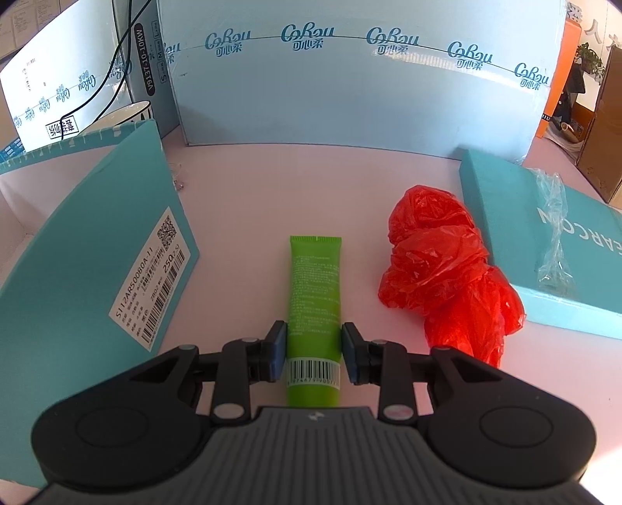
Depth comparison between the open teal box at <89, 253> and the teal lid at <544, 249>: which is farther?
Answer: the teal lid
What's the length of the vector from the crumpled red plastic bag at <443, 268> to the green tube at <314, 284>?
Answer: 6.5 centimeters
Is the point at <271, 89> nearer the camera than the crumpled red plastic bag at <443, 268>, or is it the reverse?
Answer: the crumpled red plastic bag at <443, 268>
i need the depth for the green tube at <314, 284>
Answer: 14.9 centimeters
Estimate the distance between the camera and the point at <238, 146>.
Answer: 33.9 centimeters
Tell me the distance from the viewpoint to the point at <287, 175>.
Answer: 29.4 centimeters
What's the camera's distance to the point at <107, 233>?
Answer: 11.4 centimeters
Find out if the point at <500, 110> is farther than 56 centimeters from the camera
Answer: no
